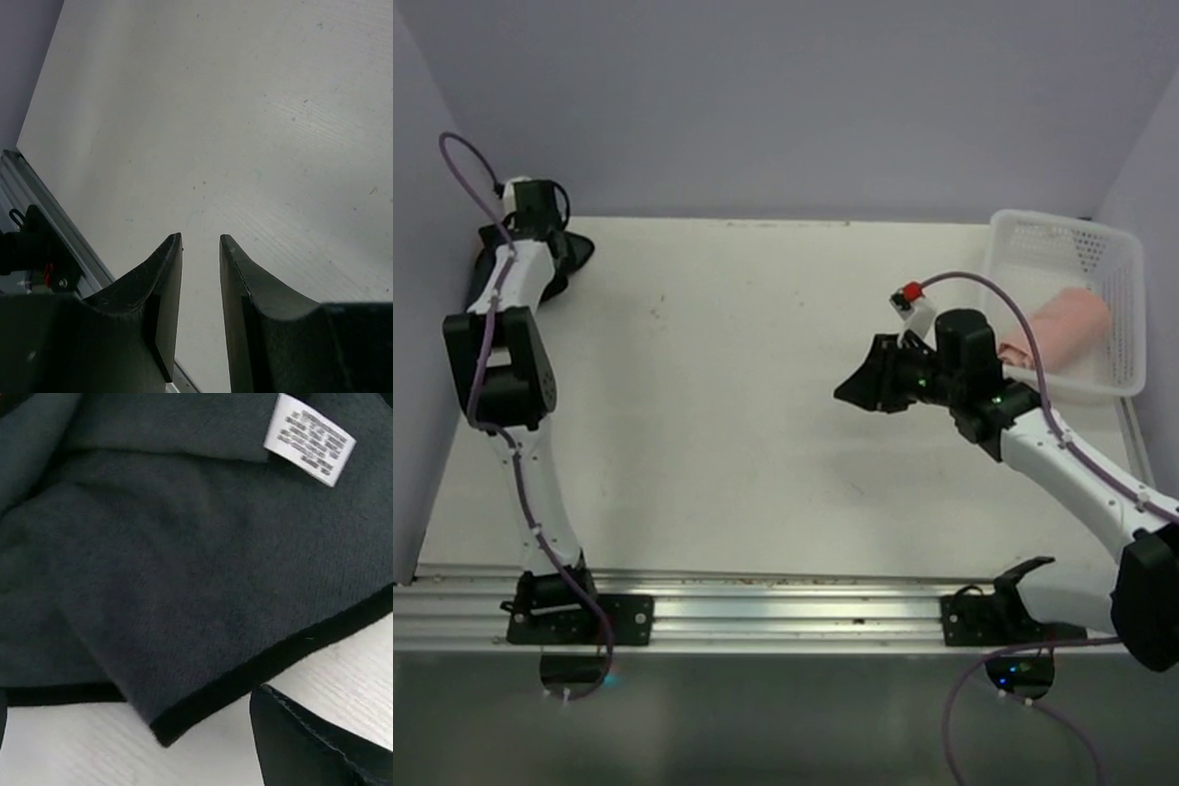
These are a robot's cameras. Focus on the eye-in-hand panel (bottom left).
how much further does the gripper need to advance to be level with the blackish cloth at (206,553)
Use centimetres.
6.7 cm
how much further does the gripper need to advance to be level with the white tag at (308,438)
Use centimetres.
8.3 cm
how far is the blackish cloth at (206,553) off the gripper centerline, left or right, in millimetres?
30 mm to the right
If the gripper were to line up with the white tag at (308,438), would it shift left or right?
right
